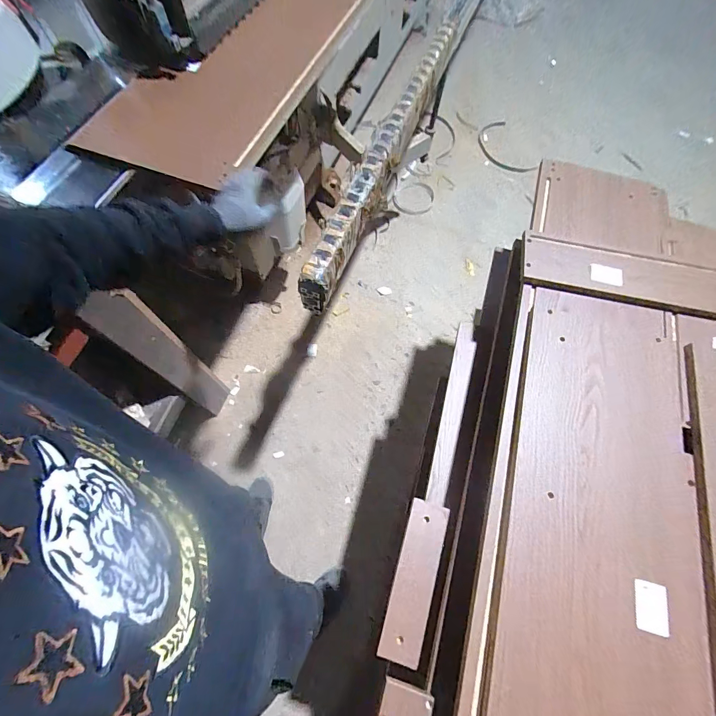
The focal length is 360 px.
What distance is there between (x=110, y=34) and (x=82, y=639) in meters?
1.219

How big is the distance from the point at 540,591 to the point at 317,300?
0.607 meters

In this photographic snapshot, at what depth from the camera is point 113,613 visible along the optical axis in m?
0.202

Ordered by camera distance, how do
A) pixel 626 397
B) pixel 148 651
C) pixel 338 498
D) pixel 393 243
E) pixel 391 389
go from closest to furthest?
1. pixel 148 651
2. pixel 626 397
3. pixel 338 498
4. pixel 391 389
5. pixel 393 243

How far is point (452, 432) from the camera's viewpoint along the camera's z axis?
0.779 meters

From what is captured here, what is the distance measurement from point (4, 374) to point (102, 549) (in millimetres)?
147

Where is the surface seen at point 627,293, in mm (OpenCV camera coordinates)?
(541, -129, 726)

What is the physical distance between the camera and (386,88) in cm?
200.2

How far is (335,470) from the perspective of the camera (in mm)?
1456

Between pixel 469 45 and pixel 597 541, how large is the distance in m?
2.639

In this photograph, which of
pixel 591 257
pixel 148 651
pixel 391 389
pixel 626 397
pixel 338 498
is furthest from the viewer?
pixel 391 389

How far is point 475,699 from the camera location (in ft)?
1.549

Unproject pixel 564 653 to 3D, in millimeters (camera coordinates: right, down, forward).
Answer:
(276, 394, 483)

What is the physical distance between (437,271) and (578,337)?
1.198m

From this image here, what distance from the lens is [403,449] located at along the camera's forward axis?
56.51 inches

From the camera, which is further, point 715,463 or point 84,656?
point 715,463

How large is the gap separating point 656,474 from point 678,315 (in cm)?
33.2

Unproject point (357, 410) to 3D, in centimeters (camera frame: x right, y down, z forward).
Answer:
(-0.1, 22.1, 152.9)

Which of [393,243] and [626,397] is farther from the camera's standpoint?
[393,243]

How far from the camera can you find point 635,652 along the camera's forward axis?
478 millimetres

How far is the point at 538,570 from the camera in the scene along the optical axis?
0.525 meters

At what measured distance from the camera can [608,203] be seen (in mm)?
848

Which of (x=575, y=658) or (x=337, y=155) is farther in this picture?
(x=337, y=155)
